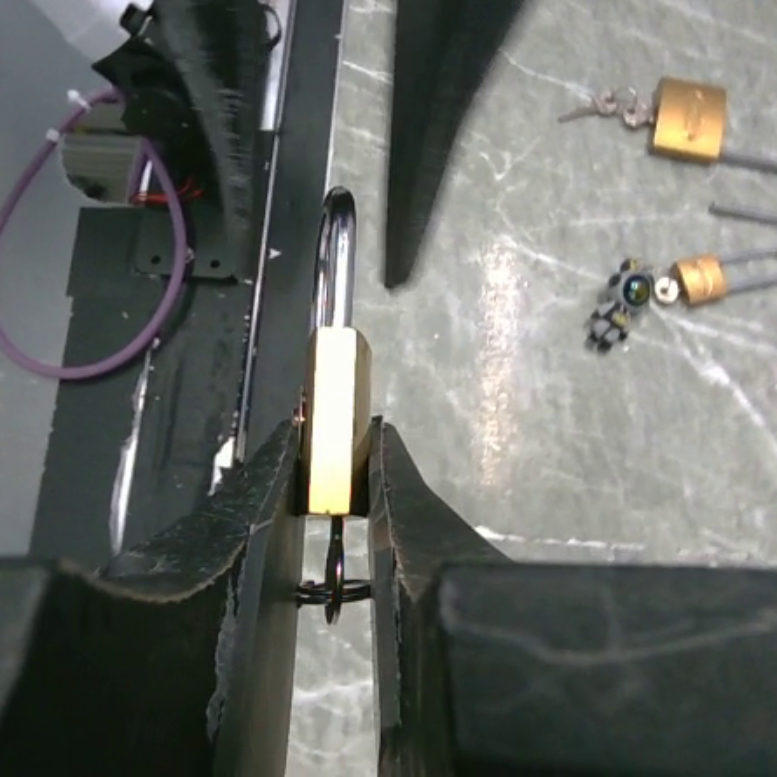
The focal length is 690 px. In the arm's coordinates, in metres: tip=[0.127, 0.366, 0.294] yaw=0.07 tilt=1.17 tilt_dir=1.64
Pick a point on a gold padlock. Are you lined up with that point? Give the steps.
Gold padlock: at (688, 131)
Going straight down, the gripper lands at: (337, 439)
Gap right in the picture ≈ 0.226 m
Gap up in the picture ≈ 0.260 m
Picture right, in the arm's axes = (cos(yaw), sin(yaw)) = (cos(0.07), sin(0.07)) = (0.998, 0.070)
Picture up, in the arm's axes = (-sin(yaw), cos(yaw)) = (-0.070, 0.998)
Move = gap right × picture right + gap up × picture up = 0.226 × (0.998, 0.070) + 0.260 × (-0.070, 0.998) = (0.207, 0.275) m
Target = tip + move = (0.127, 0.366) + (0.207, 0.275) = (0.334, 0.641) m
Distance to move = √(0.207² + 0.275²) = 0.344 m
Lined up (within 0.02 m)? 0.344 ≥ 0.02, so no
